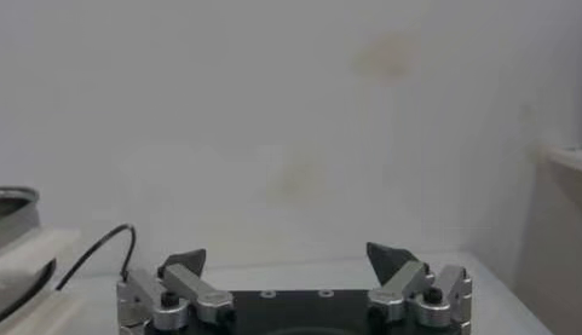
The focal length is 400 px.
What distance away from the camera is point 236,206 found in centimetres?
65.2

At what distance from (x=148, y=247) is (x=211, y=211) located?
5.12 inches

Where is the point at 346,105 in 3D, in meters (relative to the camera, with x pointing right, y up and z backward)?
(0.084, 0.094, -0.616)

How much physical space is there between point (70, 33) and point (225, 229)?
0.394m

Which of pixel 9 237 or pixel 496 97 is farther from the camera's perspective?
pixel 496 97

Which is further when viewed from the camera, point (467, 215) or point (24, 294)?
point (467, 215)

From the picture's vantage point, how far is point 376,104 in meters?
0.615

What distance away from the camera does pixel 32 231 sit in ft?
1.119

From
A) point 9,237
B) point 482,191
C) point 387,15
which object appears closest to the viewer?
point 9,237

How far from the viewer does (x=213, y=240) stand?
66.5cm

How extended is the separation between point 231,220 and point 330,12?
359 mm

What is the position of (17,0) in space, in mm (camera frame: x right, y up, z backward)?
(-423, 258, -586)

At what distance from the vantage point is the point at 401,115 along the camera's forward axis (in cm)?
61.9

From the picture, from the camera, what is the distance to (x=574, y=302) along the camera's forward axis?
26.84 inches

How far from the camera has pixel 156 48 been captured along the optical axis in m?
0.600

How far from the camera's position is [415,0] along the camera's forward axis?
0.582 meters

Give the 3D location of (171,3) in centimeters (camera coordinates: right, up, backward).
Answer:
(-18.0, 24.7, -58.5)

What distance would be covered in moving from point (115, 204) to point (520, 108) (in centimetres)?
66.0

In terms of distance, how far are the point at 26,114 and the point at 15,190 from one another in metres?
0.262

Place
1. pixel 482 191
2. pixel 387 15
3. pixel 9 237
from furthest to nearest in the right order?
pixel 482 191
pixel 387 15
pixel 9 237

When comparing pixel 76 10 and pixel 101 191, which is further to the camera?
pixel 101 191

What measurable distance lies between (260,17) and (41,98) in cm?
37.6

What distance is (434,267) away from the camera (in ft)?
2.004
